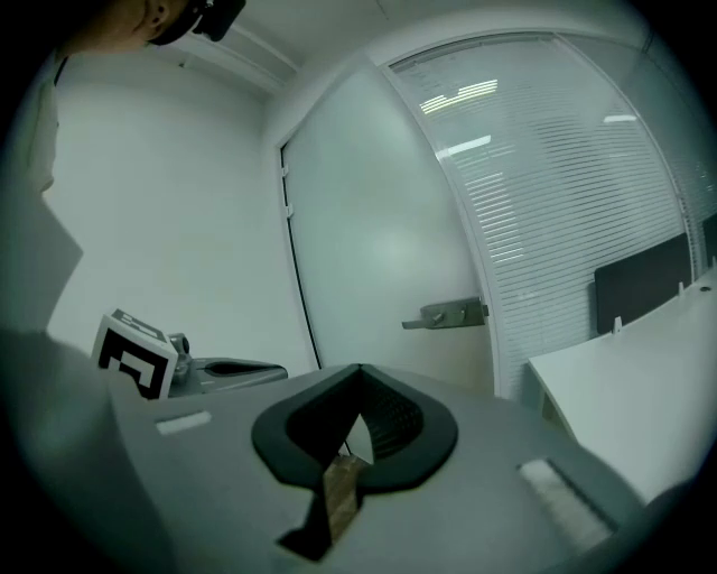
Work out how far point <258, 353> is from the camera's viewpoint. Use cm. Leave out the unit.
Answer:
84.7
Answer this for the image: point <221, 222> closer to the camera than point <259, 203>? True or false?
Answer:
true
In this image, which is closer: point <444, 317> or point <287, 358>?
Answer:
point <444, 317>
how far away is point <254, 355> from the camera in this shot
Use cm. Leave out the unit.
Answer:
82.7
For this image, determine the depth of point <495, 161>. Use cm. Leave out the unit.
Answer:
43.0
